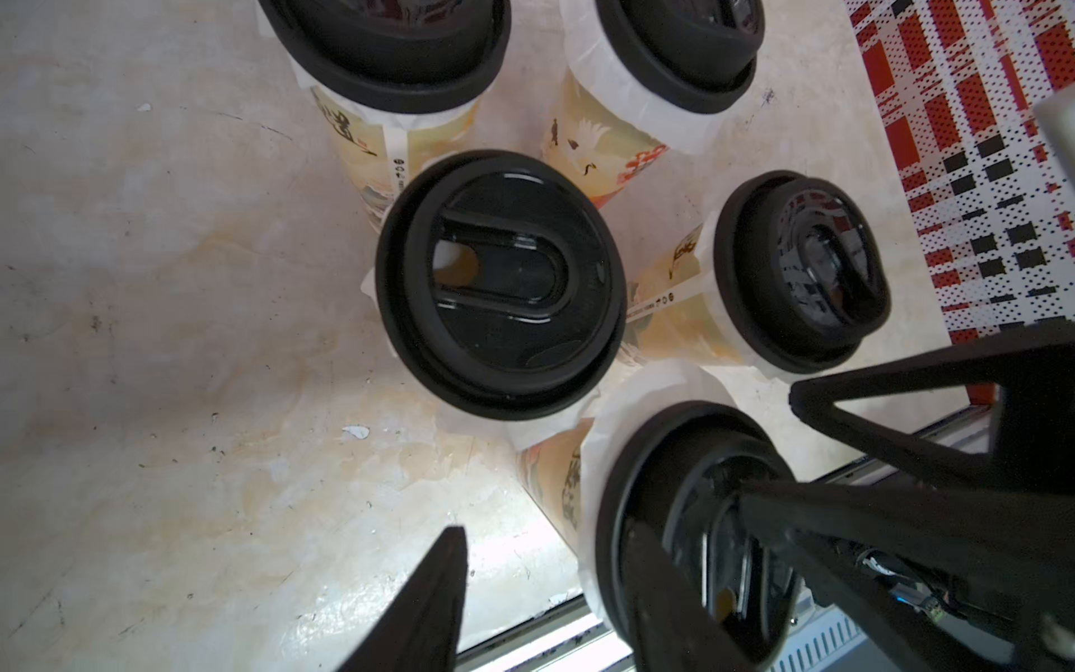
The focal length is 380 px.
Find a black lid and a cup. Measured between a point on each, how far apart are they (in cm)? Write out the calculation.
Black lid: pixel (509, 341), depth ≈ 11.6 cm
Cup: pixel (393, 64), depth ≈ 12.5 cm
Gap across the image ≈ 9.4 cm
Depth gap = 12.5 - 11.6 = 0.9 cm
Straight-line distance = sqrt(gap across the image^2 + depth gap^2) = sqrt(9.4^2 + 0.9^2) = 9.4 cm
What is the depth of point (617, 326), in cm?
14.0
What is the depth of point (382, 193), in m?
0.21
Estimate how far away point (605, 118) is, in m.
0.20
